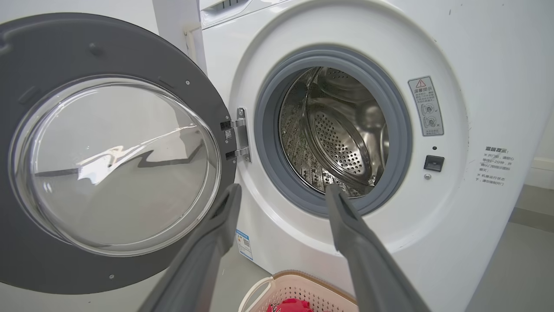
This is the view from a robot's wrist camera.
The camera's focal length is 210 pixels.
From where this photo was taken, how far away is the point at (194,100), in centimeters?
45.2
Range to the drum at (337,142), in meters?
0.799
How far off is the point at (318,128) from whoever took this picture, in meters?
0.831
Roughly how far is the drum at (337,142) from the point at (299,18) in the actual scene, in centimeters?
50.3
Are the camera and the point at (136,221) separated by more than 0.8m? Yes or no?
No.
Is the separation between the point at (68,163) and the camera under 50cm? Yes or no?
Yes.
